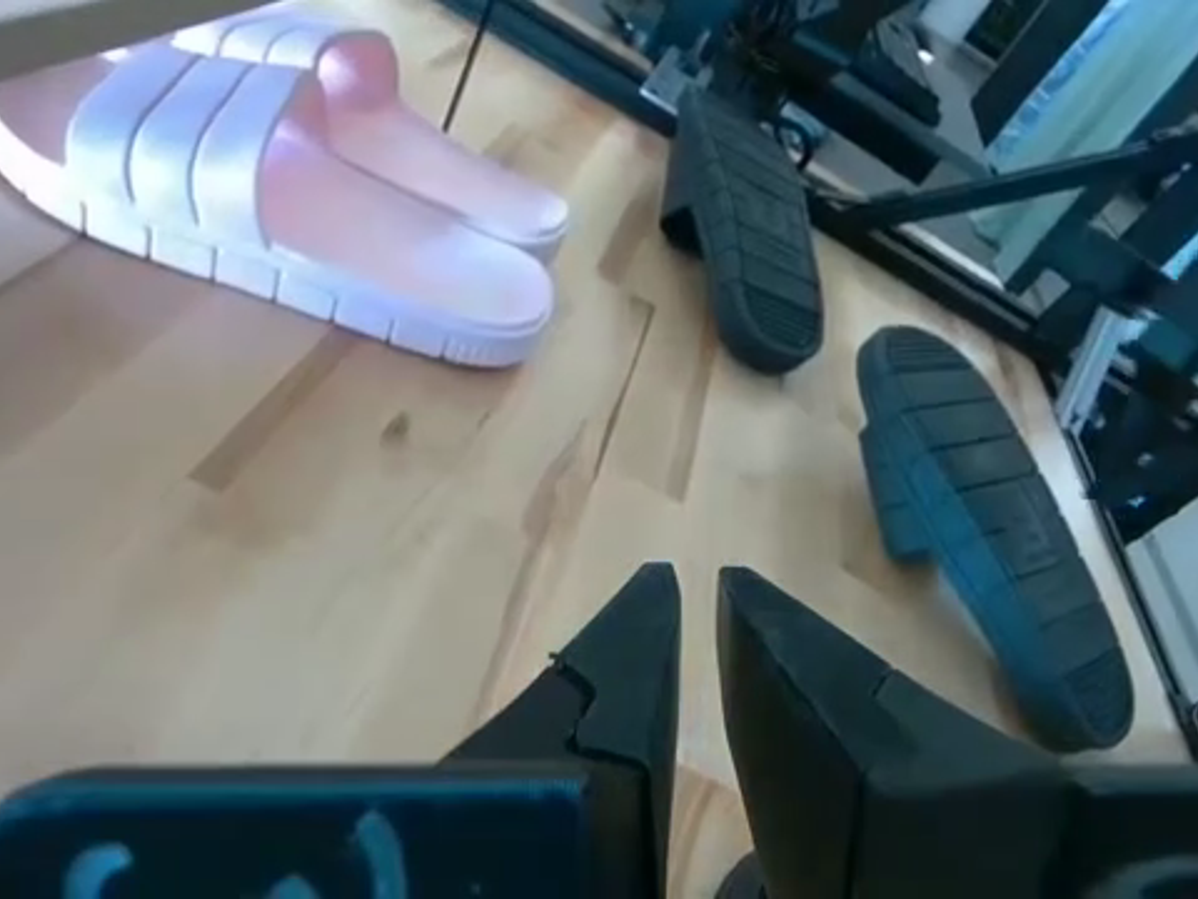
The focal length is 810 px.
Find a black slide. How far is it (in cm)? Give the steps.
Pixel: (964, 508)
Edges: (871, 340), (1090, 747)
Size in the image = √((1090 - 871)² + (747 - 340)²) = 462 px
Real size ≈ 22.4 cm
Depth = focal length × real size / size in the image = 810 × 22.4 / 462 = 39.3 cm
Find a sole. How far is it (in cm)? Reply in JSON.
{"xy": [250, 270], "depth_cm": 33.2}
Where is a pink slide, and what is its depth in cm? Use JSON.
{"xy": [160, 146], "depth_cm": 31.1}
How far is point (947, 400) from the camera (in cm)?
43.6
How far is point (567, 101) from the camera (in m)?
0.645
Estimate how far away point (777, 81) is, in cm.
69.5
